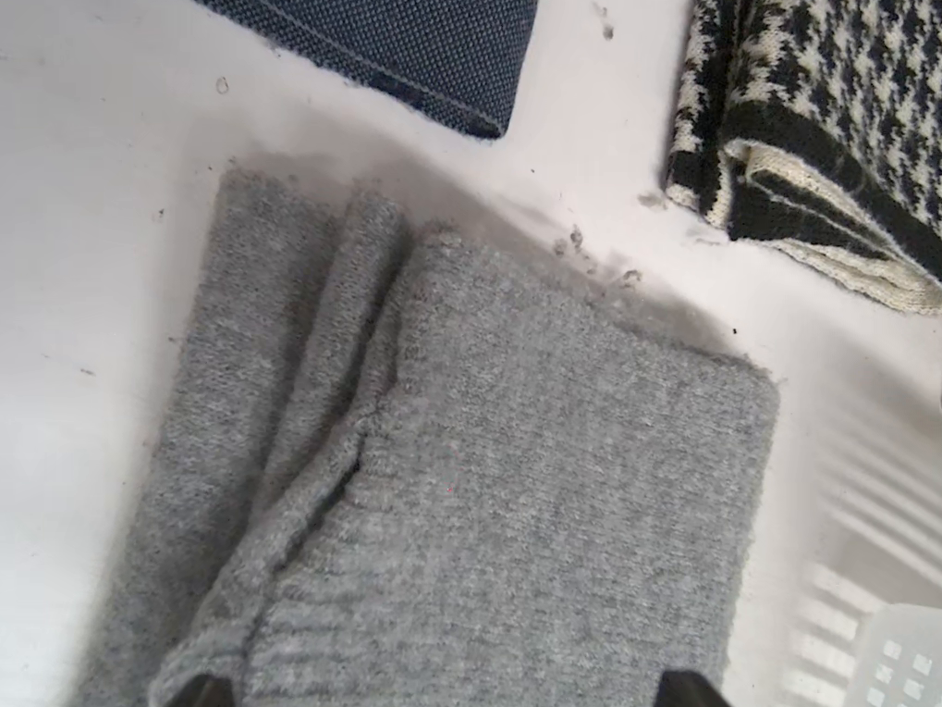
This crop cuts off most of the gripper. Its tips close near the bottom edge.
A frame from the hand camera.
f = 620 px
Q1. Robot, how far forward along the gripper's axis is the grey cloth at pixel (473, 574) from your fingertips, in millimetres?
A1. The grey cloth at pixel (473, 574): 81 mm.

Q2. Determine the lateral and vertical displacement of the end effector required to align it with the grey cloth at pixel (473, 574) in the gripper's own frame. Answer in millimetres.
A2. Go 8 mm right and 60 mm down.

